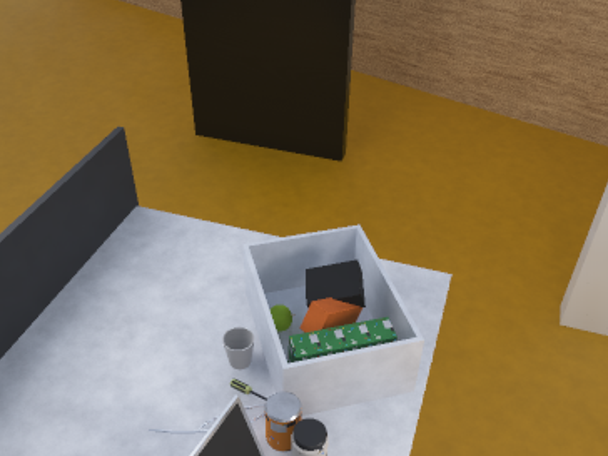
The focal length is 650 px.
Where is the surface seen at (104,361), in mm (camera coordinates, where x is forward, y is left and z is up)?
(1483, 467, -315)

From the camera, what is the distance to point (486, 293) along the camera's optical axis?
2.689 metres

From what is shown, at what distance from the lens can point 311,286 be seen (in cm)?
146.5

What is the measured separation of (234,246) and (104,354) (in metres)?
0.490

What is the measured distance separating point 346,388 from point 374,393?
78mm

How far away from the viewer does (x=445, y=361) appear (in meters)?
2.396

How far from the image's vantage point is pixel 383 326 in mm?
1358

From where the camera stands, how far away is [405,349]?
1328 millimetres

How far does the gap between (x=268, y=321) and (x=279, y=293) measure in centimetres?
31.0

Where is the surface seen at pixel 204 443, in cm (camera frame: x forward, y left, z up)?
(110.5, 17.3, -37.8)

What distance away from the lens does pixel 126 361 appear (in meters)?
1.484

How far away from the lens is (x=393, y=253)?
9.463ft

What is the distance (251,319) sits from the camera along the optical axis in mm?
1596
